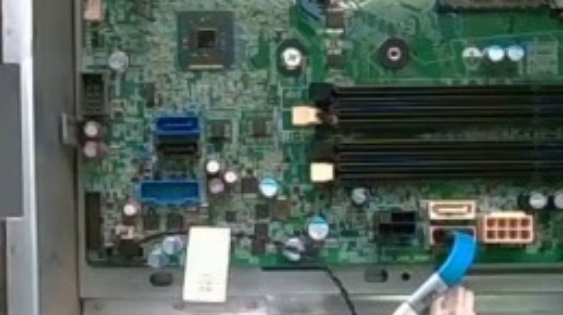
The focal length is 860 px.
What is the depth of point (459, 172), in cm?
32.0
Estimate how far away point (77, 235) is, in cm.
32.5
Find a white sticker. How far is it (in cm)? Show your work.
Location: (209, 244)
Edges: (204, 300), (210, 226)
Size in pixels = √((210 - 204)² + (300 - 226)²) = 74 px
Real size ≈ 2.3 cm
Distance from the camera = focal length × real size / size in pixels = 860 × 2.3 / 74 = 26.7 cm
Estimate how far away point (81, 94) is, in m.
0.319
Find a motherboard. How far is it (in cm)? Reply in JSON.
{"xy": [335, 61], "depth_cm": 32.3}
